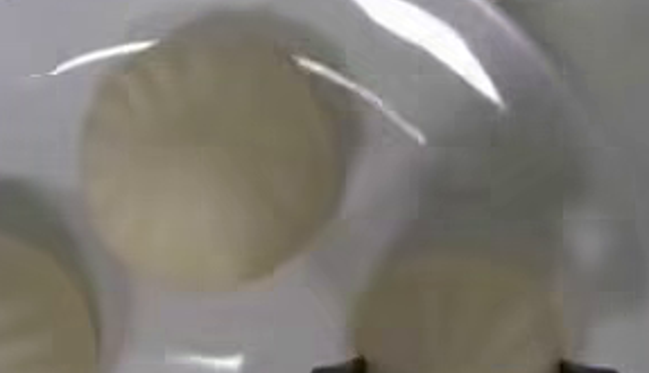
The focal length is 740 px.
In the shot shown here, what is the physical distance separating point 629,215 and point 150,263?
0.506ft

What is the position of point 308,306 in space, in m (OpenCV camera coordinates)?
(-0.005, 0.041, 0.258)

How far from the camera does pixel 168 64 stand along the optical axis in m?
0.232

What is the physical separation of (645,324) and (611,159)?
57 millimetres

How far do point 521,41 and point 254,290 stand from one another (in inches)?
4.83

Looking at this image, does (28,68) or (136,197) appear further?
(28,68)

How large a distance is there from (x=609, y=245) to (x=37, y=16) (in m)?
0.201

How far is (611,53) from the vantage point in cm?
25.8

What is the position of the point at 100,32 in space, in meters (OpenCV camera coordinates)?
(-0.072, -0.050, 0.254)

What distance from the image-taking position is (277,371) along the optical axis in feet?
0.846

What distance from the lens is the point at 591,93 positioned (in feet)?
0.848

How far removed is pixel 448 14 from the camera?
0.239 m

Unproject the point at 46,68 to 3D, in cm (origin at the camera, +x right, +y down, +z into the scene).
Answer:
(-8.9, -3.8, 25.6)

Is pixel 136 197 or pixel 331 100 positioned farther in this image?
pixel 331 100

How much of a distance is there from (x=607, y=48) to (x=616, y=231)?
0.225ft

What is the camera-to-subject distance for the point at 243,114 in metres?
0.230

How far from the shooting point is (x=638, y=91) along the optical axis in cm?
25.8

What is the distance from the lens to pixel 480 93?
0.245 metres

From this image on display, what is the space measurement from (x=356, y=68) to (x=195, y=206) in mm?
72

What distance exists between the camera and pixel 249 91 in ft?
0.764
